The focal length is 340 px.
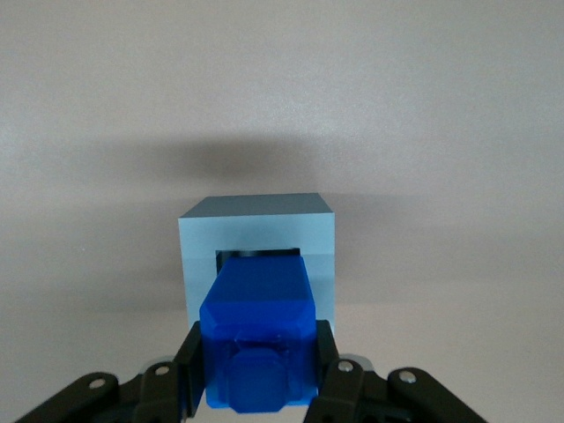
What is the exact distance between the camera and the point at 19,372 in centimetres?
29.5

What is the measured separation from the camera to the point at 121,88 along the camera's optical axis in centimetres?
25.6

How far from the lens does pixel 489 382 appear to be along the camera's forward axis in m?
0.306

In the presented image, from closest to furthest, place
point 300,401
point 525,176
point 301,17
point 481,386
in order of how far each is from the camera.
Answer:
1. point 300,401
2. point 301,17
3. point 525,176
4. point 481,386

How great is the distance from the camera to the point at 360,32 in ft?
0.829

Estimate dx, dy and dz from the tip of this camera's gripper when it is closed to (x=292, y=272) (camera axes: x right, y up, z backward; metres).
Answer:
(0.013, 0.022, -0.019)

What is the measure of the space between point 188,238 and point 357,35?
0.193 m

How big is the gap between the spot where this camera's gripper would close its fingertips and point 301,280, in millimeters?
28

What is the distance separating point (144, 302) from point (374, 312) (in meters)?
0.196

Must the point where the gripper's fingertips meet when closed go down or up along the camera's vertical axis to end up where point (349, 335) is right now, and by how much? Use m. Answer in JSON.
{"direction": "down", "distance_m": 0.054}

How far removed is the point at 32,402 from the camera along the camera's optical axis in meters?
0.300

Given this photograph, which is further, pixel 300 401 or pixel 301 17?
pixel 301 17

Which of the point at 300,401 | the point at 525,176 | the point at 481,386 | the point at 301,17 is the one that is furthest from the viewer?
the point at 481,386

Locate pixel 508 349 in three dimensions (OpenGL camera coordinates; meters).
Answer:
(0.199, -0.123, -0.301)

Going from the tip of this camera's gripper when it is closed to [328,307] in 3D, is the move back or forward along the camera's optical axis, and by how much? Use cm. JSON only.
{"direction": "forward", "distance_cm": 5.2}

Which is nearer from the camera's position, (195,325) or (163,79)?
(195,325)

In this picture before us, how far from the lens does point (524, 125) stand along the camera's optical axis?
0.876 feet

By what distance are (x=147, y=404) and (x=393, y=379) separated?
0.223 ft

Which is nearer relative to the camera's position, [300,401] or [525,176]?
[300,401]

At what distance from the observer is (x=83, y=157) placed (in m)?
0.264

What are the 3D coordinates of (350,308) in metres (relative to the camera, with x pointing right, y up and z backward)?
(0.055, -0.083, -0.291)

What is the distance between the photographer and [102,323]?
0.948 feet

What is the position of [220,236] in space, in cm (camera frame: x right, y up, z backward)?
(-3.8, -1.4, -19.6)

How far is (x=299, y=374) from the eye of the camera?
13.2 cm

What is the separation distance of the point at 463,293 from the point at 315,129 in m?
0.190

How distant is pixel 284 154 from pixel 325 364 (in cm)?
18.3

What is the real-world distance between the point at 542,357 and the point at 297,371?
11.48 inches
